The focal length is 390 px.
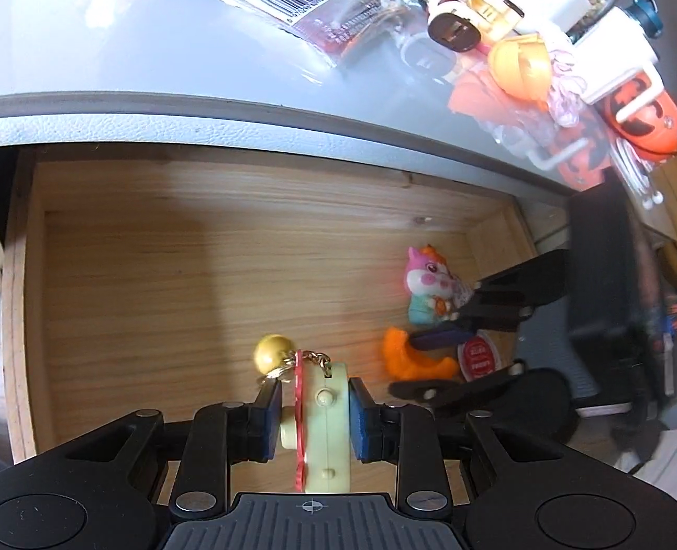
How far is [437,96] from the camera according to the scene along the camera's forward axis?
0.159m

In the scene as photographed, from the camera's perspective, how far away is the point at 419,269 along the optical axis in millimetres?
329

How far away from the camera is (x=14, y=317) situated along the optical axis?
0.423 ft

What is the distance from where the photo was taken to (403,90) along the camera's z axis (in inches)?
5.74

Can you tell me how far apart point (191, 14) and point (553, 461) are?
0.540 ft

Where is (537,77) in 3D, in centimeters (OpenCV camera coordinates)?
(13.3, -13.0, 21.0)

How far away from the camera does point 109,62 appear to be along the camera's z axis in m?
0.084

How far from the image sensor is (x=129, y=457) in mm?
65

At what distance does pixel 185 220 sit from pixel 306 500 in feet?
0.738

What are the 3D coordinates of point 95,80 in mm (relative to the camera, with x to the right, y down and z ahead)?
(-63, -53, 80)

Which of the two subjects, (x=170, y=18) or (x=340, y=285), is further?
(x=340, y=285)

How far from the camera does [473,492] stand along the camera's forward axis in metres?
0.076

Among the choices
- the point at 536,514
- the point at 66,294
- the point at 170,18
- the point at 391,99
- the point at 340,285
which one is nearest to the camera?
the point at 536,514

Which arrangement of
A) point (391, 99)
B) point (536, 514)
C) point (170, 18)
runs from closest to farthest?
1. point (536, 514)
2. point (170, 18)
3. point (391, 99)

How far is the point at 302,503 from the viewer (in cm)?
5.9

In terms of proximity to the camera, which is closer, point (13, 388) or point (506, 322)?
point (13, 388)

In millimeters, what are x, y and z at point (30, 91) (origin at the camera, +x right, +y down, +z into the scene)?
(-78, -49, 69)

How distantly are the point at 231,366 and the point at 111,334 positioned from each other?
0.256ft

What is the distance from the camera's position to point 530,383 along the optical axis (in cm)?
20.0

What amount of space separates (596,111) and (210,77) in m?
0.505

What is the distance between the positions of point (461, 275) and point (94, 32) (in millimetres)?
360

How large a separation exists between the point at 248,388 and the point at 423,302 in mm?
162

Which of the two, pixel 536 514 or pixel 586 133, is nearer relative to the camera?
pixel 536 514
